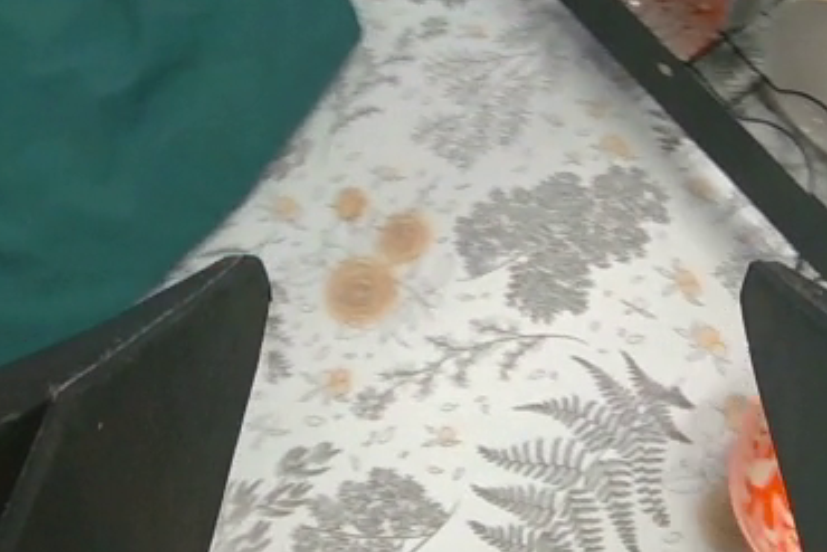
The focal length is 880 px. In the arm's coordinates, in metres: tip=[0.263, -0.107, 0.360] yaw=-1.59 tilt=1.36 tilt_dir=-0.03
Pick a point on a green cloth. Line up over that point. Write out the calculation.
Green cloth: at (59, 74)
Where the gripper would land: (459, 513)
Offset right in the image: about -0.234 m
Offset up in the image: about 0.220 m
Image right, in the arm's axes = (cos(yaw), sin(yaw)) = (cos(-1.59), sin(-1.59)) = (-0.019, -1.000)
Image up, in the arm's axes = (-sin(yaw), cos(yaw)) = (1.000, -0.019)
Move = offset right * image right + offset up * image up = -0.234 * (-0.019, -1.000) + 0.220 * (1.000, -0.019) = (0.224, 0.230) m
Target = tip + move = (0.263, -0.107) + (0.224, 0.230) = (0.487, 0.123) m
Distance to move = sqrt(0.224^2 + 0.230^2) = 0.321 m
Lined up before moving (within 0.02 m)? 0.321 >= 0.02, so no
